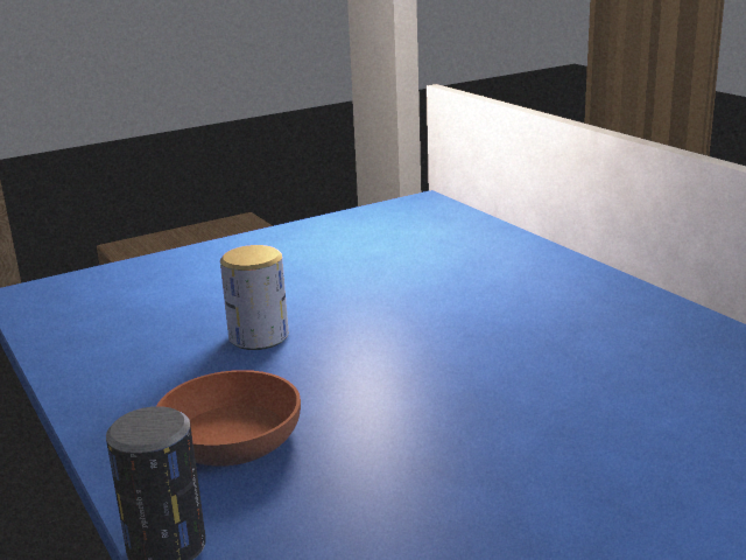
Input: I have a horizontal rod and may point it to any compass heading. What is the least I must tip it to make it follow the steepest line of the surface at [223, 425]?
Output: Approx. 0°.
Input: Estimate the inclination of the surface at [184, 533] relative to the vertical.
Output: Approx. 0°.
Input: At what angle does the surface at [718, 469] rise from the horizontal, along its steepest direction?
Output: Approx. 0°.
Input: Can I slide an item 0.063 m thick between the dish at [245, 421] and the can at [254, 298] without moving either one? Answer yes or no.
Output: Yes.
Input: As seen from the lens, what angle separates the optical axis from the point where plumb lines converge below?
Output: Approx. 67°.
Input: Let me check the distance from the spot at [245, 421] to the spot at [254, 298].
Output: Approx. 0.179 m.
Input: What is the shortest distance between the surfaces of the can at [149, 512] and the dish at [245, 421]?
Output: Approx. 0.072 m.
